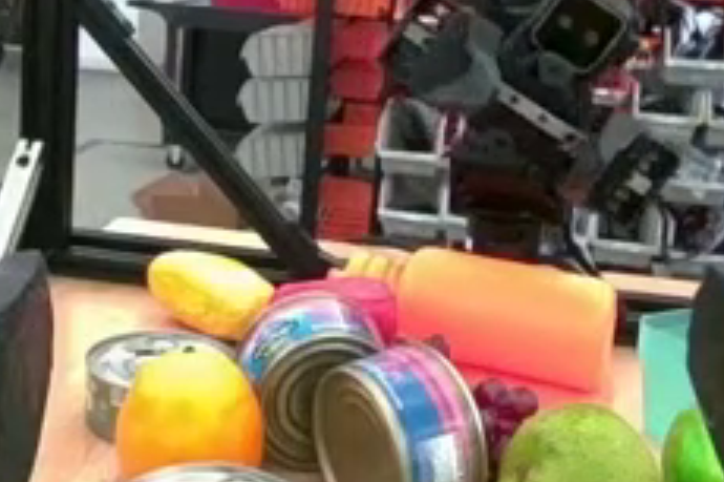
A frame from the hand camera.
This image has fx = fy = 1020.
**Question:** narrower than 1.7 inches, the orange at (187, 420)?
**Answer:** no

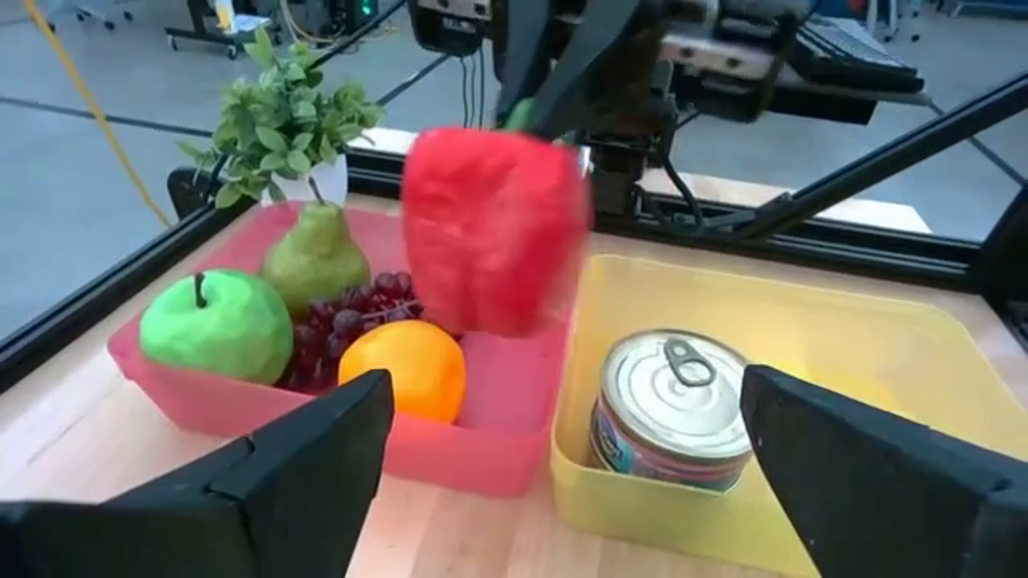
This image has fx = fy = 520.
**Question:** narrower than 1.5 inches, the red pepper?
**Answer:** no

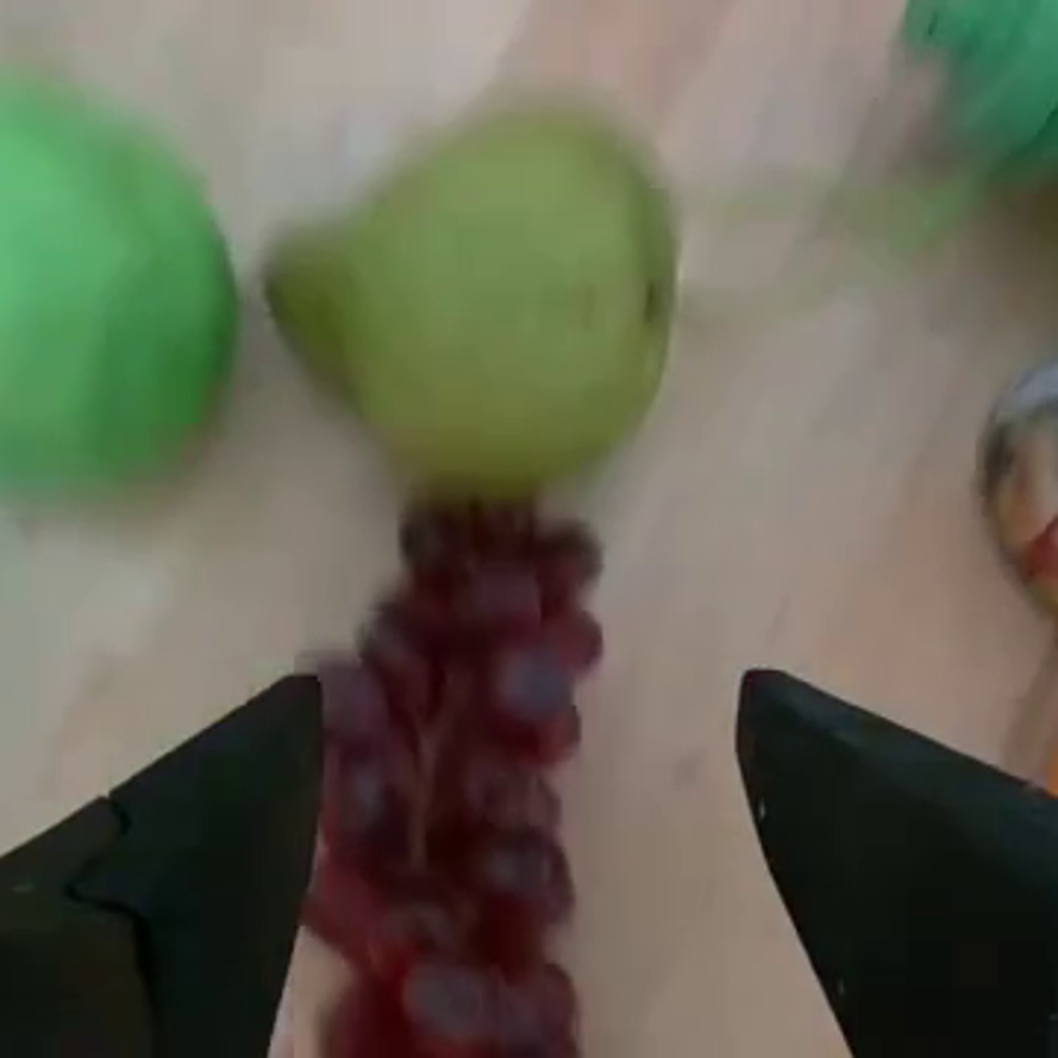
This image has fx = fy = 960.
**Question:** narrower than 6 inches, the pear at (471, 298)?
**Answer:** yes

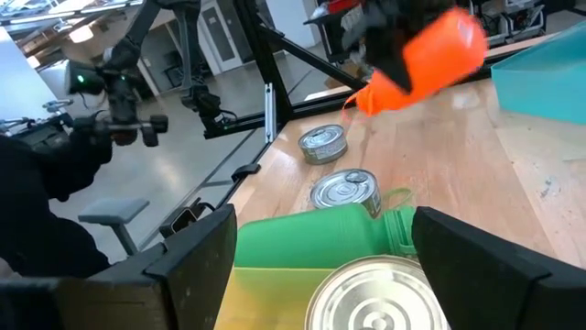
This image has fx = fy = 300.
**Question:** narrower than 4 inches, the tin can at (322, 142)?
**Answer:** yes

